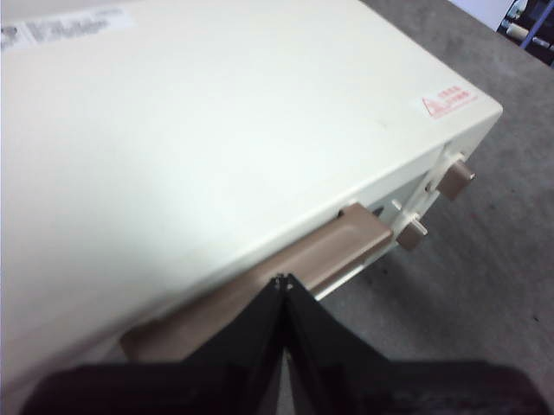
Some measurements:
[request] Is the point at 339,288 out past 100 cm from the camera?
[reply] no
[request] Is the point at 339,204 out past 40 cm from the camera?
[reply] no
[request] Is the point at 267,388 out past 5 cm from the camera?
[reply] yes
